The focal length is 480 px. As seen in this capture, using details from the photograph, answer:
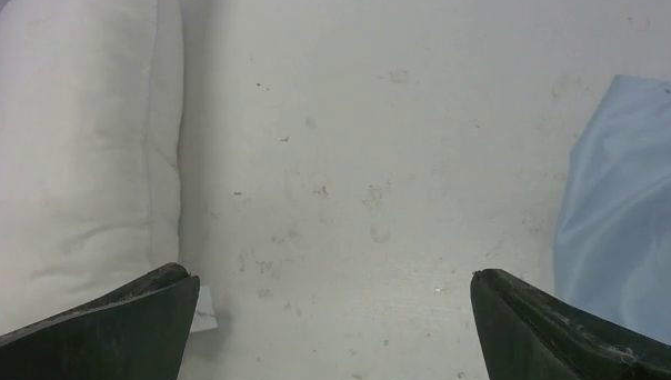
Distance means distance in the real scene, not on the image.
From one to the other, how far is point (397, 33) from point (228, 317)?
394mm

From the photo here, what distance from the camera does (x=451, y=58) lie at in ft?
1.78

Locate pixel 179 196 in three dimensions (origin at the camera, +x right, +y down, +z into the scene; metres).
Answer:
(-0.199, 0.008, 0.618)

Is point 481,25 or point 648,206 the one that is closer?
point 648,206

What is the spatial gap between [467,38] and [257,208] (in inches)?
12.39

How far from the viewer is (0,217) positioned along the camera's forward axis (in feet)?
1.70

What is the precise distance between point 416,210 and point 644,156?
0.21 meters

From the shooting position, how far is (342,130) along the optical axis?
1.897 ft

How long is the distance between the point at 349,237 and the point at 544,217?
200mm

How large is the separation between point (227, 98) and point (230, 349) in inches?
13.51

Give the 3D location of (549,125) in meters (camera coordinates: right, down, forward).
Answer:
(0.208, -0.063, 0.468)

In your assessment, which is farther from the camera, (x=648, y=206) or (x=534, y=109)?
(x=534, y=109)

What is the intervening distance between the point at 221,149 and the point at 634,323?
1.682ft

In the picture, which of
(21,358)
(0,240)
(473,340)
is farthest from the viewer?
(0,240)

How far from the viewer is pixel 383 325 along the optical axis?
0.48 meters

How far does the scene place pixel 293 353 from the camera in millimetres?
512

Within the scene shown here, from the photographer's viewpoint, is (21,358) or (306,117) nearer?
(21,358)

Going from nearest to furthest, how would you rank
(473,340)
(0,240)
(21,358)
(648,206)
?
(21,358), (648,206), (473,340), (0,240)

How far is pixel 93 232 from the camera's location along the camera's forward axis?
507 mm

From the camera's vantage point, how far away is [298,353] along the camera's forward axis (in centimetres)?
50.9

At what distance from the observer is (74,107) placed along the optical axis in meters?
0.55

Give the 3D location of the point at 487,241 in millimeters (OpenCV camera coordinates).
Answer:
(146, 50, 459)

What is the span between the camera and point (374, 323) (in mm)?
482
